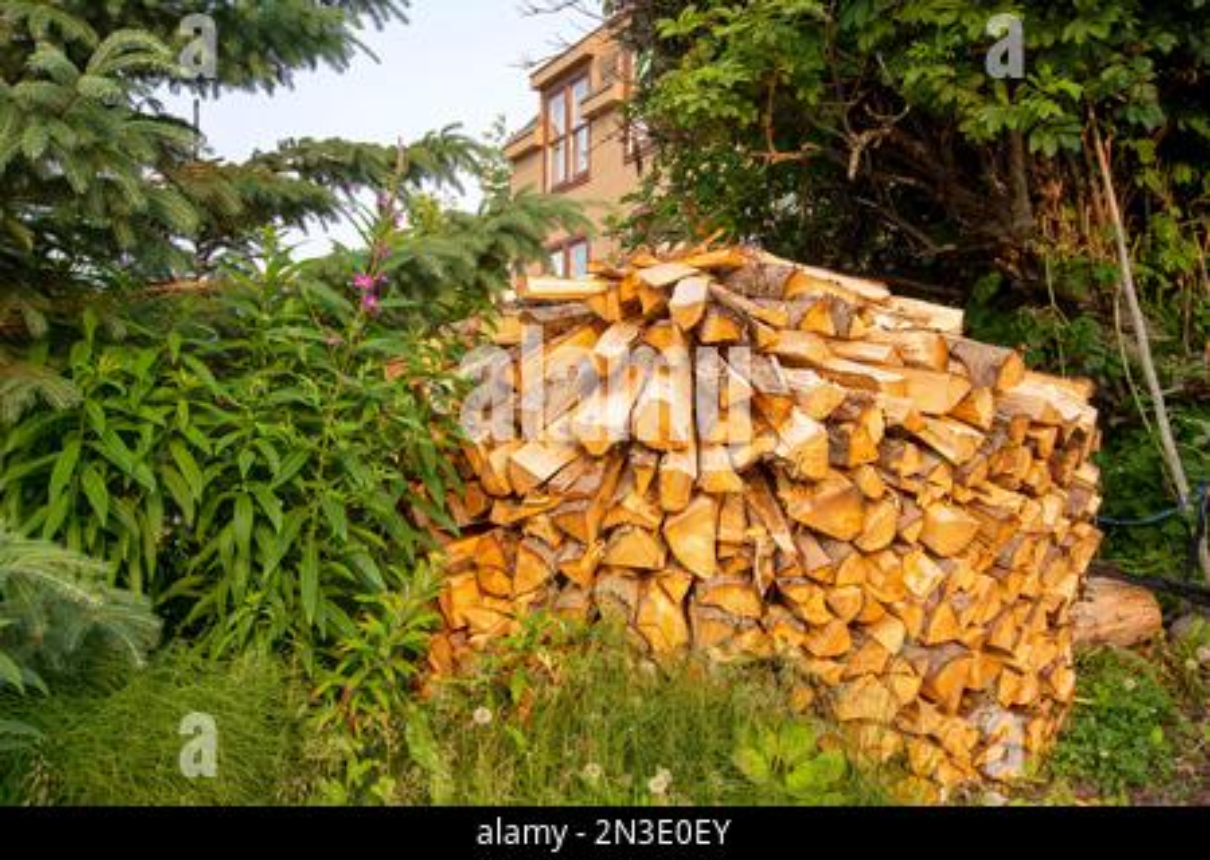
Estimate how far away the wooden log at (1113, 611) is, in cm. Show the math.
Endpoints: (1075, 612), (1161, 611)
True span ≈ 34.8 cm
Span in the image = √((1161 − 1075)² + (612 − 611)²) = 86 px
Focal length ≈ 1200 px
Depth = focal length × true span / span in the image = 1200 × 34.8 / 86 = 485.6 cm
